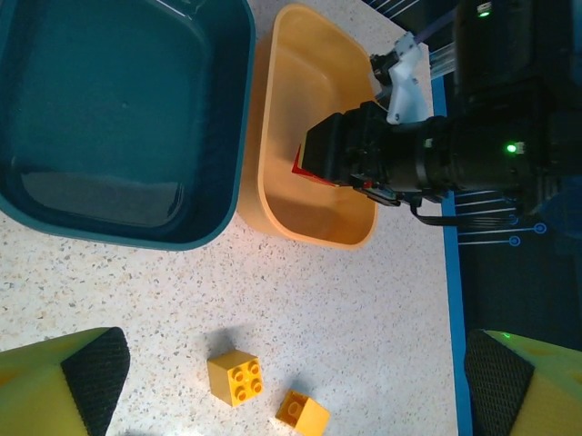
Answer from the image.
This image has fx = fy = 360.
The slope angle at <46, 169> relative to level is 1°.
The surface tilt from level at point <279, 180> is 2°.
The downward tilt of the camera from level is 50°.
